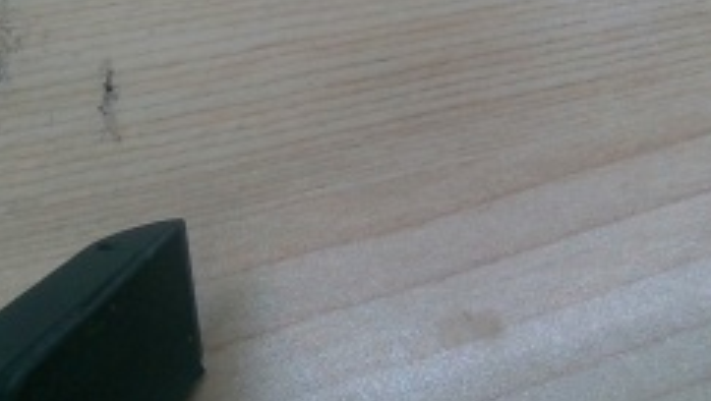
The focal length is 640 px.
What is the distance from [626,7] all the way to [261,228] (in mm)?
84

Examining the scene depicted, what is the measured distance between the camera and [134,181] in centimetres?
12.0

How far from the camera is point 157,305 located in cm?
8.1

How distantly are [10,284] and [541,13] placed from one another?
10.9 cm

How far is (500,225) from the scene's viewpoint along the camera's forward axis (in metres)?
0.11

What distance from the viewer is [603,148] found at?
11.1 cm

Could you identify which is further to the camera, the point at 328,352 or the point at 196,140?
the point at 196,140

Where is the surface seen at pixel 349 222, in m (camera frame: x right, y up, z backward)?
(-0.001, -0.004, -0.111)

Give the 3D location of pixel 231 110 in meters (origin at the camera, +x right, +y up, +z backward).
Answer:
(-0.023, 0.017, -0.124)

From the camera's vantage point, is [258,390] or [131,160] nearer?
[258,390]

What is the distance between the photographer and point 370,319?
10.3 cm

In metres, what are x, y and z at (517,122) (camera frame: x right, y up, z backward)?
(0.030, 0.014, -0.116)

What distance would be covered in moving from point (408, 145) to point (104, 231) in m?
0.06

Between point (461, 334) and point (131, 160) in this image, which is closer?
point (461, 334)

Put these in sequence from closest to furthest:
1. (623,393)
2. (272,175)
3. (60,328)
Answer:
(60,328) < (623,393) < (272,175)

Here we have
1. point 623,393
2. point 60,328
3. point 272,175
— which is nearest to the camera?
point 60,328

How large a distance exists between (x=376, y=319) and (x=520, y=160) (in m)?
0.04

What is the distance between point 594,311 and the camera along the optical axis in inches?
3.90

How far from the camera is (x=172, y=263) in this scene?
0.08m

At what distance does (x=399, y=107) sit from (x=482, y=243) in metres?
0.03

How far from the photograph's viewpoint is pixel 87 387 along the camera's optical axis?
68 millimetres

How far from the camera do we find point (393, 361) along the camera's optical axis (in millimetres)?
100

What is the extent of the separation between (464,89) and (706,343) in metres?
0.06
